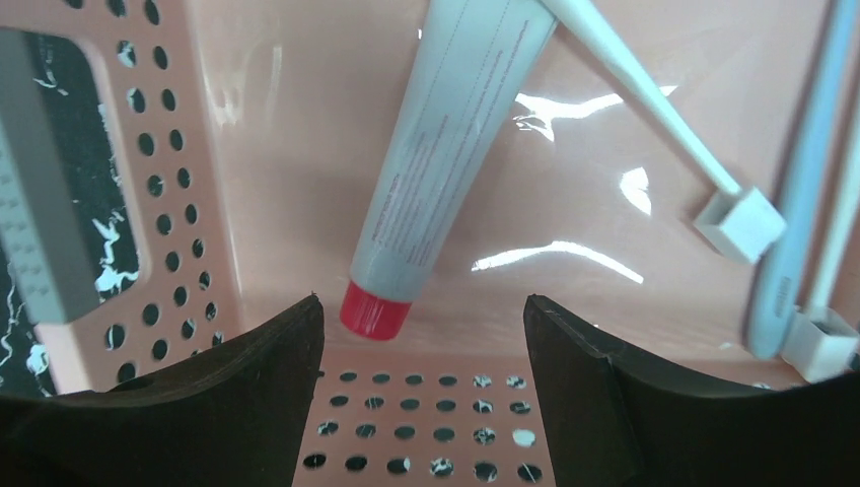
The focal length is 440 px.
How far laterally do the gripper fingers have to travel to be aligned with the silvery-white toothpaste tube? (in inches) right: 1.1 in
How far is the silvery-white toothpaste tube in front of your fingers, counting only the gripper's forward direction? (in inches) roughly 2.8 in
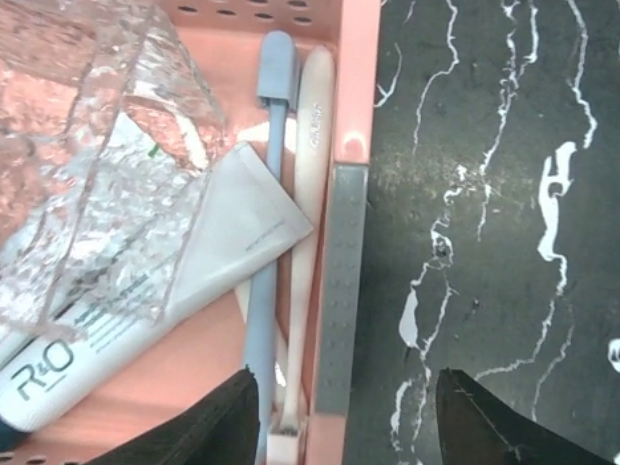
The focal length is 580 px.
How far laterally do the gripper fingers have to travel to be aligned with the basket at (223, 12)? (in inches) left: 1.6 in
How far is the basket in front of your fingers, counting only the gripper's forward direction? (in inches) roughly 5.8 in
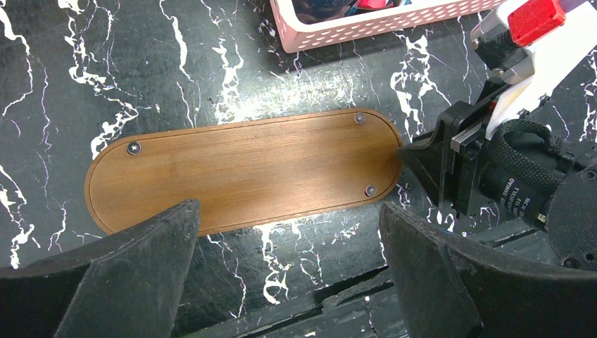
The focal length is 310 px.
How far laterally do the gripper fingers have to travel to be aligned with the wooden tray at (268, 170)? (in inches) left: 0.8 in
How far is the wooden tray in front of your fingers, counting only the gripper's forward direction? (in inches) roughly 4.3 in
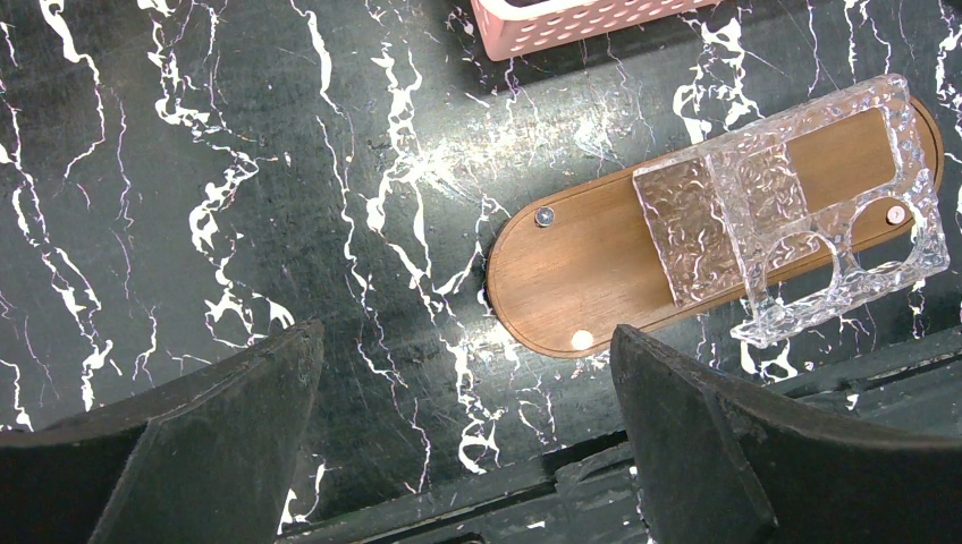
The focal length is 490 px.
How far laterally do the gripper fingers have to travel to be aligned with the brown wooden tray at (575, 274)? (in inches) right: 2.6 in
How far is the brown wooden tray in front of your fingers, counting only the gripper's forward direction? (in inches) roughly 4.3 in
